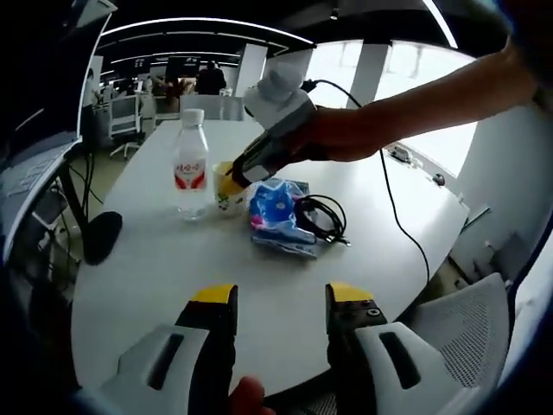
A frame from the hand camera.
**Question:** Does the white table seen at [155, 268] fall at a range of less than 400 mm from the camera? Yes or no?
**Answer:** yes

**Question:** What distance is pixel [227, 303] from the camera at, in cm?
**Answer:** 8.5 cm

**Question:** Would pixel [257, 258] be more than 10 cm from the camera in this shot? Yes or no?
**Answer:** yes

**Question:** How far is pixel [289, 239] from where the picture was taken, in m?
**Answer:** 0.271 m

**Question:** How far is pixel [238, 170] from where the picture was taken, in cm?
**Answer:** 23.5 cm

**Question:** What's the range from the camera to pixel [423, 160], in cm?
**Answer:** 190.7 cm

